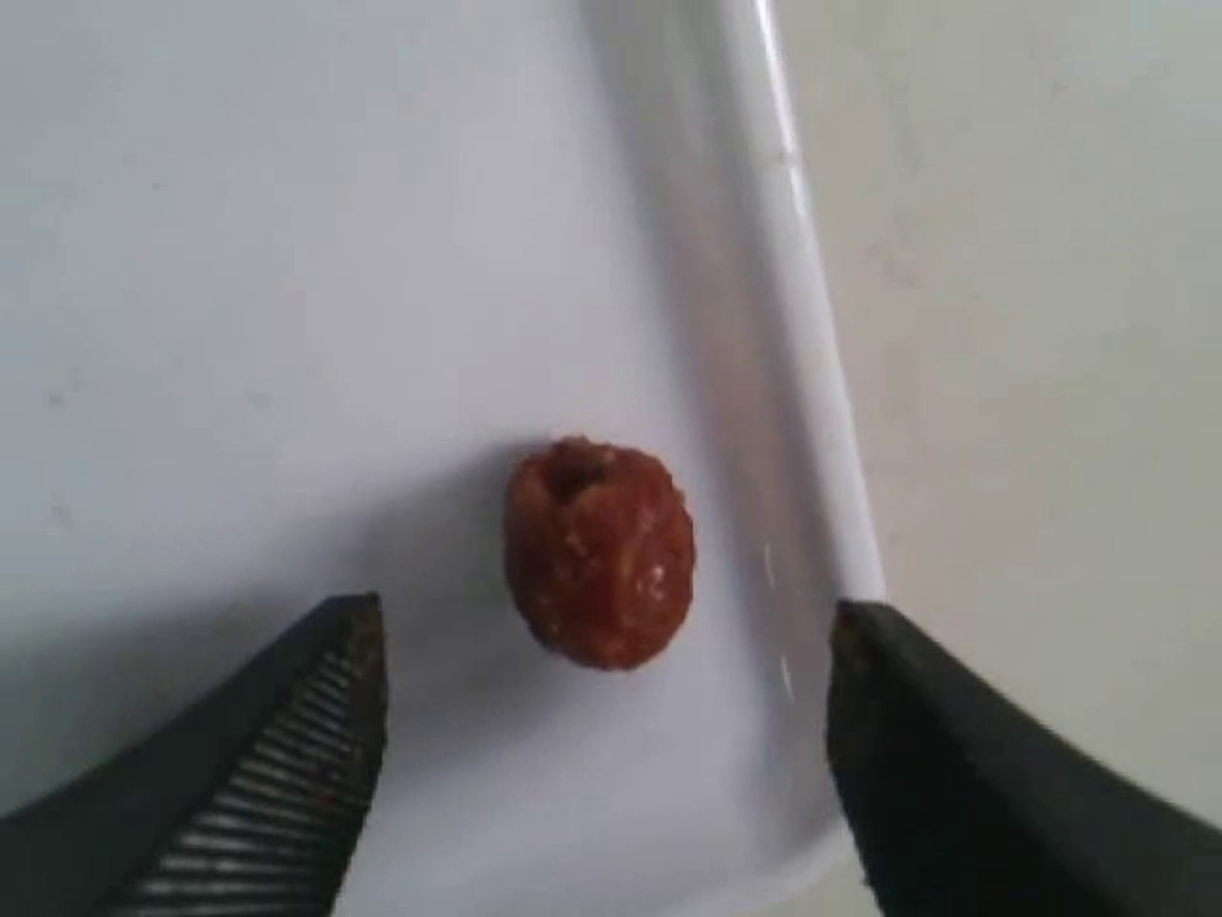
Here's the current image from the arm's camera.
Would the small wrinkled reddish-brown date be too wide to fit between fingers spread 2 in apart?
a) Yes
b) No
b)
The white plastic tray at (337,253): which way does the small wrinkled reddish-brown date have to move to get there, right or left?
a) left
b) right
a)
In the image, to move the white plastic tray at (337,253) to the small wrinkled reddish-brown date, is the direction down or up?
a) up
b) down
b)
